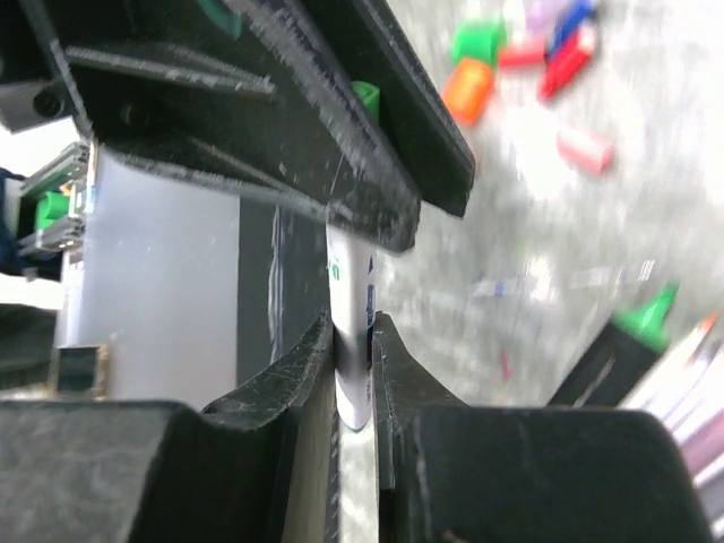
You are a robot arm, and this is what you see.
(1) Range to the point at 507,347? Measure in m. Return JSON.
Solution: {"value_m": 0.262}
(2) Tell me the distance between the point at 445,129 and the point at 442,109. Measure in m. Return JSON.
Solution: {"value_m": 0.005}
(3) What's the distance to the point at 248,299 from the camera position? Measure in m. Return JSON.
Solution: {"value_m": 0.406}
(4) How far does the camera sit from the point at 445,129? Measure in m. Return JSON.
Solution: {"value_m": 0.085}
(5) Depth estimate for the point at 527,337, please. Measure in m. Return JSON.
Solution: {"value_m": 0.256}
(6) Pick the farther one: the point at 442,109 or the point at 110,265. Return JSON.
Solution: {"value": "point at 110,265"}
(7) 0.07 meters: is the point at 595,501 farther than that from the camera? Return JSON.
Solution: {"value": false}
